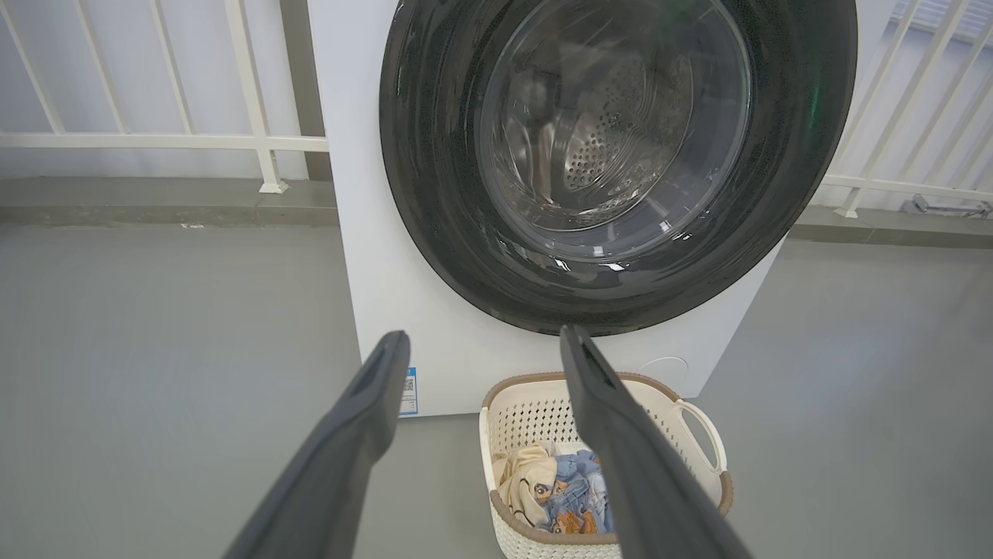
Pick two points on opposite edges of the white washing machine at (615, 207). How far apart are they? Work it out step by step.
Physical size ~ 51.2 cm
Opposite edges: (338, 207), (802, 207)
Size in pixels = 802 - 338 = 464 px
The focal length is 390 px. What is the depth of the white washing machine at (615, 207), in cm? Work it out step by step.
Distance = focal length * physical size / size in pixels = 390 * 51.2 / 464 = 43.0 cm
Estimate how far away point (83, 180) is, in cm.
118.2
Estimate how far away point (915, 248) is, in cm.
149.6
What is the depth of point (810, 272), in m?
1.215
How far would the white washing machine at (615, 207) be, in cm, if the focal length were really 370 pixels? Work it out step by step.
Distance = focal length * physical size / size in pixels = 370 * 51.2 / 464 = 40.8 cm
